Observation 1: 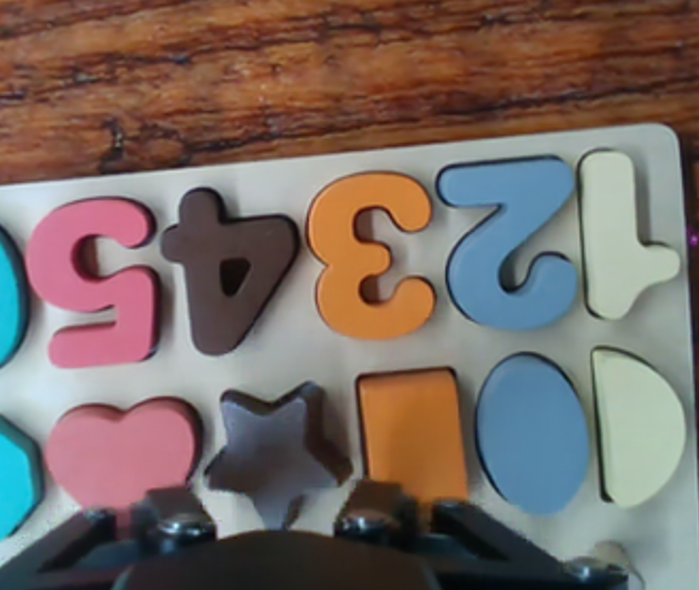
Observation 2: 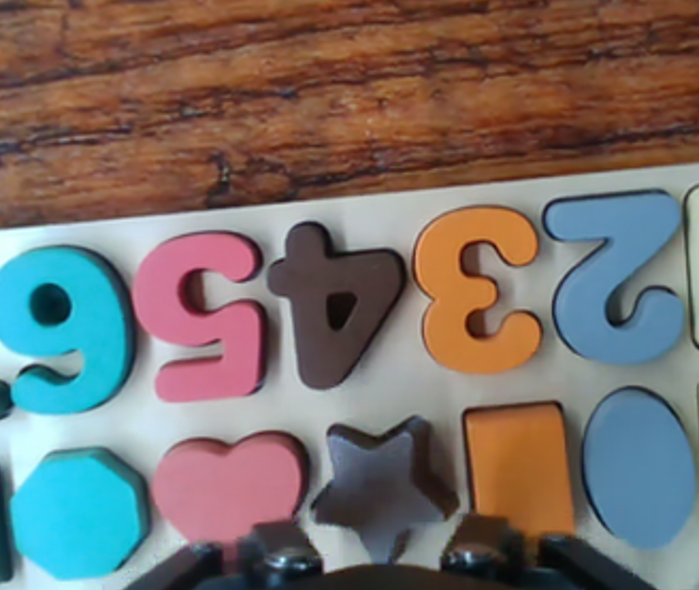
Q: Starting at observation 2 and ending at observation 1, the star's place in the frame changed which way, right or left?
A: left
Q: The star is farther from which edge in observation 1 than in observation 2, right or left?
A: right
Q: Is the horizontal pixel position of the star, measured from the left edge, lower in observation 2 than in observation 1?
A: no
